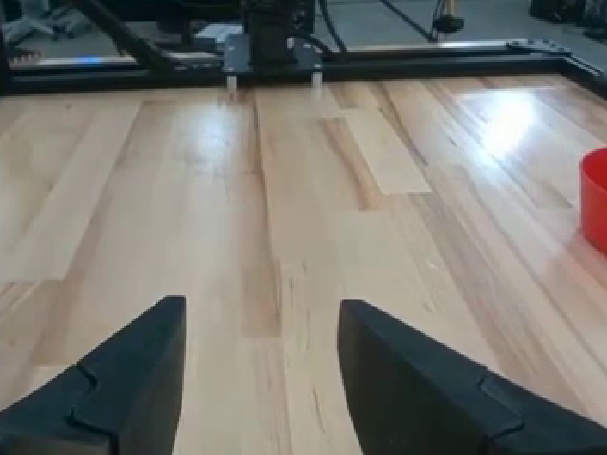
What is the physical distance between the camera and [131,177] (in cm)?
48.4

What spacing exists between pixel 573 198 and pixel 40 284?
1.327ft

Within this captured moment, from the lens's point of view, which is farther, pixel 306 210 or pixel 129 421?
pixel 306 210

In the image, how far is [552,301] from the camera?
1.164 feet

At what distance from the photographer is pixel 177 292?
13.66 inches

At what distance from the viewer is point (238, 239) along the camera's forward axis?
403mm

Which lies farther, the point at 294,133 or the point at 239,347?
the point at 294,133

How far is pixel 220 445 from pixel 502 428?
8.43 inches

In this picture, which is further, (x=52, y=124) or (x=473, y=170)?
(x=52, y=124)

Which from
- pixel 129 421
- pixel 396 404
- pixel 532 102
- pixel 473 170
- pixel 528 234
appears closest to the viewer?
pixel 129 421

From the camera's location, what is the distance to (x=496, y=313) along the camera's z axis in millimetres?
343

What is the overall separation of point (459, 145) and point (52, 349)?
414mm

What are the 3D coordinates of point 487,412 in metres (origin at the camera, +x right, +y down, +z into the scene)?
(0.021, 0.021, 0.067)

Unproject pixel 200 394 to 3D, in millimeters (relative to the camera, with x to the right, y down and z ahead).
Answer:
(-53, 85, 279)

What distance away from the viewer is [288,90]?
69.6cm

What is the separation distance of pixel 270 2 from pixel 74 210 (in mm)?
376

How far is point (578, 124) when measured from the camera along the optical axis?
0.60 m

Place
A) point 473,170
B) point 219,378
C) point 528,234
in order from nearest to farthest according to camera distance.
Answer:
point 219,378, point 528,234, point 473,170

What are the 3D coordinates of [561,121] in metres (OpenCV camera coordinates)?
(0.260, -0.109, 0.612)

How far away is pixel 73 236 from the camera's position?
1.313 ft

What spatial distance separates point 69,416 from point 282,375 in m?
0.24

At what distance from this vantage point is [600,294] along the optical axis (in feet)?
1.19
